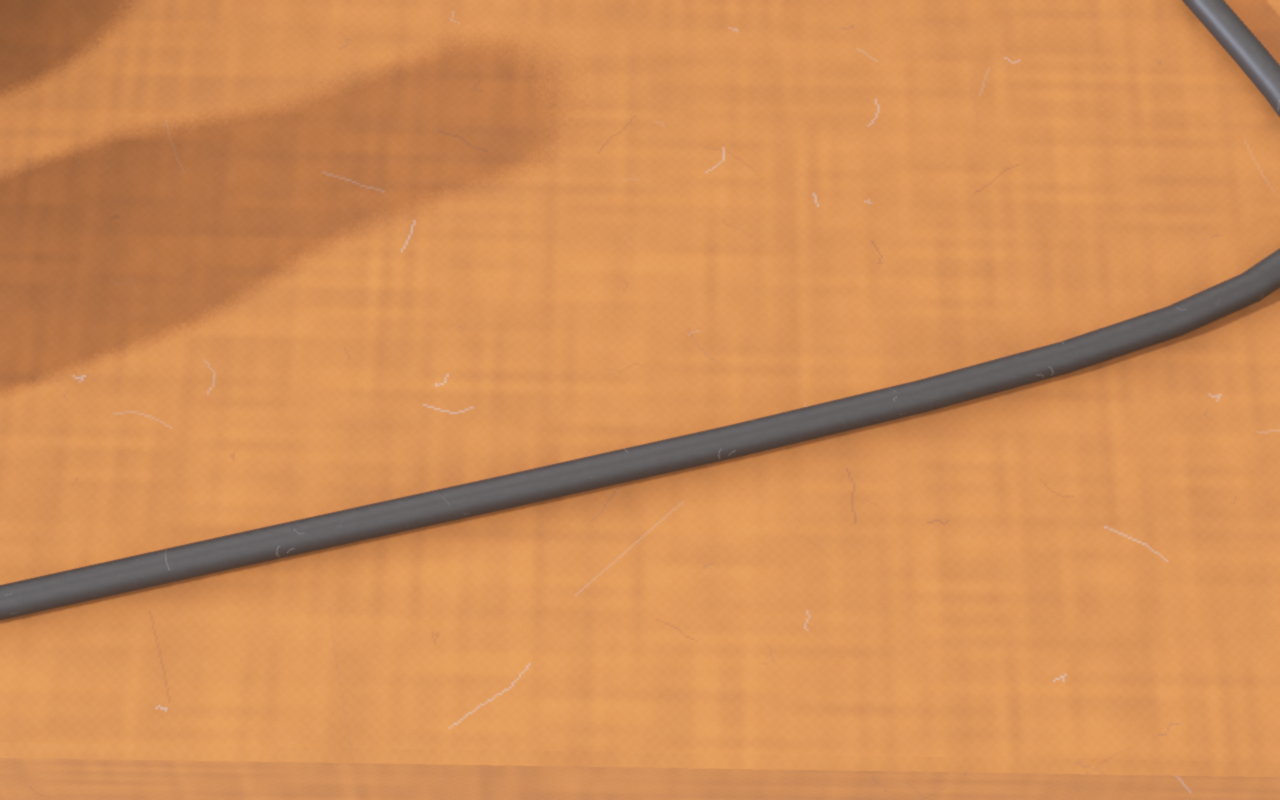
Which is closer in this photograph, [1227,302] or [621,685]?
[621,685]

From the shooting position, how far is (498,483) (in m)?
0.518

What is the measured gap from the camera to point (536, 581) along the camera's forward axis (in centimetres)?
51.6

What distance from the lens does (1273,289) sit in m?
0.544

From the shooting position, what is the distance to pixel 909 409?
1.736 ft

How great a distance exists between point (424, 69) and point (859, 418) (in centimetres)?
11.6

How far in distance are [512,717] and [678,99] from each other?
0.135 meters

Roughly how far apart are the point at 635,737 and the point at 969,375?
0.305 feet

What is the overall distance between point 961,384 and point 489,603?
3.77 inches

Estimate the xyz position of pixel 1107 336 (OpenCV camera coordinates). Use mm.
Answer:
(87, -12, 535)

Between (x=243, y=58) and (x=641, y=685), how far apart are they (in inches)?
6.13

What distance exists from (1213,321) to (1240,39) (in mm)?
64

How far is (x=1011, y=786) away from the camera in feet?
1.662

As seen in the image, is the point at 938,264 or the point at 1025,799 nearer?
the point at 1025,799

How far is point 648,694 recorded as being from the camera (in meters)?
0.505

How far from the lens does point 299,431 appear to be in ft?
1.739

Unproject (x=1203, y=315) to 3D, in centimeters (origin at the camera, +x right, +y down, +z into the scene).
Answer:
(10.5, -1.6, 53.9)

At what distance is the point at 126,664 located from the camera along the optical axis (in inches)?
19.94

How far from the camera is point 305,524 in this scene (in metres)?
0.514

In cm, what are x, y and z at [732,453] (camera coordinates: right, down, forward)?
(1.7, 1.0, 52.4)

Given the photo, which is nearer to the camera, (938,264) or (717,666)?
(717,666)
